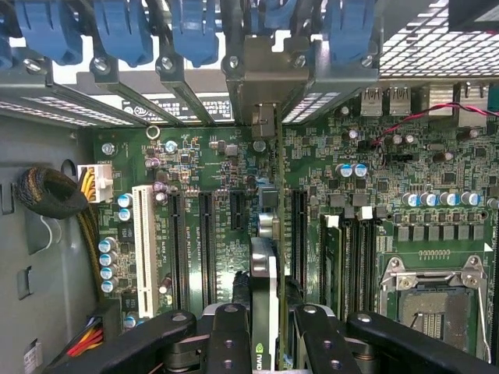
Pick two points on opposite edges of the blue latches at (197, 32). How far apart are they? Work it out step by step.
True span ≈ 1.2 cm
Opposite edges: (172, 34), (215, 31)
Span in the image = √((215 − 172)² + (34 − 31)²) = 43 px
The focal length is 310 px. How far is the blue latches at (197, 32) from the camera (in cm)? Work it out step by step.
Depth = focal length × true span ÷ span in the image = 310 × 1.2 ÷ 43 = 8.7 cm
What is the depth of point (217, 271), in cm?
21.0
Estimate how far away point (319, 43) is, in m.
0.09
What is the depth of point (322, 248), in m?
0.21
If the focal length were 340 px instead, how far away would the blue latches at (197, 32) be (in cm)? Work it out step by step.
Depth = focal length × true span ÷ span in the image = 340 × 1.2 ÷ 43 = 9.5 cm
